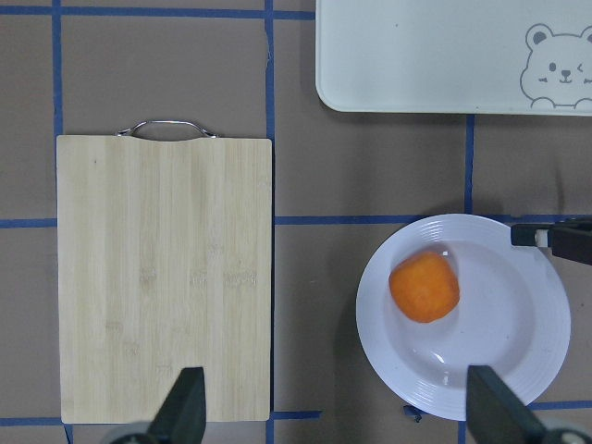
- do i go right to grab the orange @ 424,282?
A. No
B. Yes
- B.
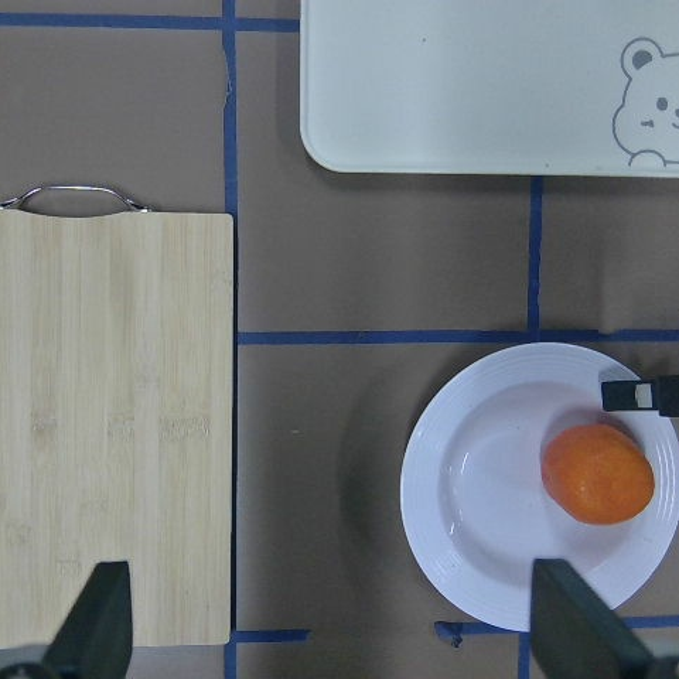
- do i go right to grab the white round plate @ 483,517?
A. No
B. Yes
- B.
